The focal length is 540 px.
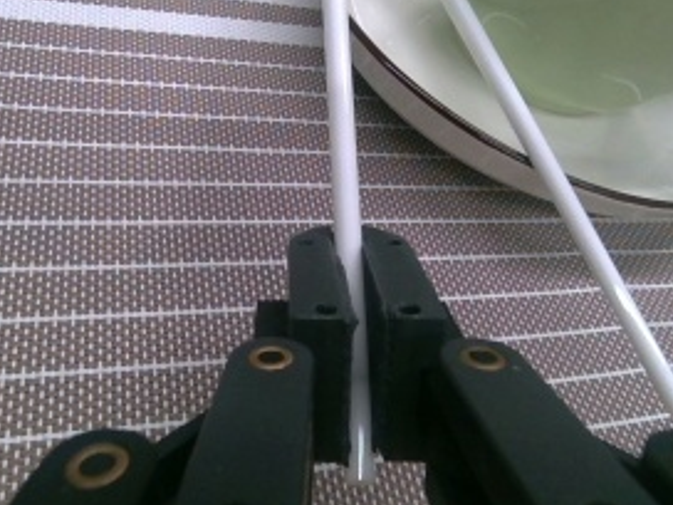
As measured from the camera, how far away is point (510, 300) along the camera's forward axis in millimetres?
158

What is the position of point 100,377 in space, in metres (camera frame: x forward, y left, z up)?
(0.111, 0.051, -0.027)

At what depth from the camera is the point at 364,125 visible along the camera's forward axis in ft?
0.582

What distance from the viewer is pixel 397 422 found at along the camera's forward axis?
82 mm

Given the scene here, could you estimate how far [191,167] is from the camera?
14.7 cm

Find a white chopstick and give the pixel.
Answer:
(340, 132)

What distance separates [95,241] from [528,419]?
10.4cm

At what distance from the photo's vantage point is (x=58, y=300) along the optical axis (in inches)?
4.57

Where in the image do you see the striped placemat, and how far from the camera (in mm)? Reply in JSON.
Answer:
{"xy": [13, 194], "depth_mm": 125}

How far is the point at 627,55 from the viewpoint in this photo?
0.510 ft

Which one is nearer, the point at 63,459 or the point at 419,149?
the point at 63,459

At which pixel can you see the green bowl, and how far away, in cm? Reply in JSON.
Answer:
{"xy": [619, 21], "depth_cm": 14.6}

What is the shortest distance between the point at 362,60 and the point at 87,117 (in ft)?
0.261

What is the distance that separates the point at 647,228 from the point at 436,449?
152mm

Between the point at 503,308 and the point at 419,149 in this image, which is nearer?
the point at 503,308

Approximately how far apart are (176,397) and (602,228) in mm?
147

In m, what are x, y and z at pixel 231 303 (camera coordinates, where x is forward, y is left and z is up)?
(0.130, 0.026, -0.012)

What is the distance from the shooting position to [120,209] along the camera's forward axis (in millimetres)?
133

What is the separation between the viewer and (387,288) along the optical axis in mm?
86

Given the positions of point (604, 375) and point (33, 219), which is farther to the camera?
point (604, 375)

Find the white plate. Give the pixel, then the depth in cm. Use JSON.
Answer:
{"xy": [632, 179], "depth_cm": 18.9}
